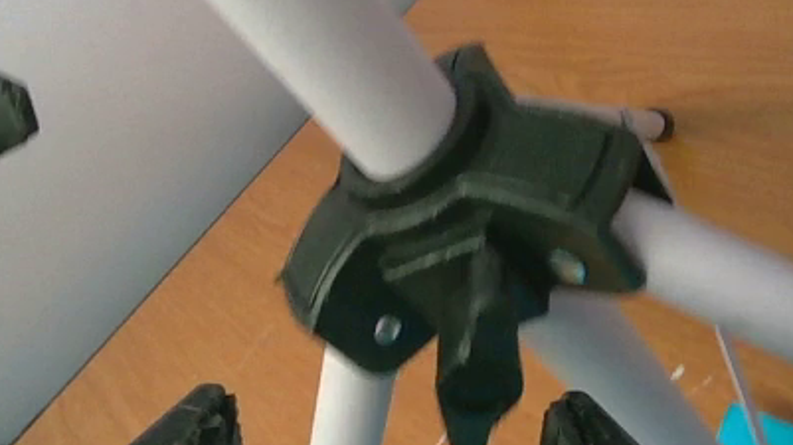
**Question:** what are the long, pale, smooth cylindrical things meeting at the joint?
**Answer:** Tubes of a stand

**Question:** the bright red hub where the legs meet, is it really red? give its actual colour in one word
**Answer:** Black

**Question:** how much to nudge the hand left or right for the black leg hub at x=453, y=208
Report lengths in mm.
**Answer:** 8 mm to the right

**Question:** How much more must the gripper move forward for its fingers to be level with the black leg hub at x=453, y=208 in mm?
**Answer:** Approximately 24 mm

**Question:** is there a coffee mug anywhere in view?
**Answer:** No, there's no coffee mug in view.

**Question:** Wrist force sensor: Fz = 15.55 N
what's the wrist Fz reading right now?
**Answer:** The wrist Fz reading is 15.55 N.

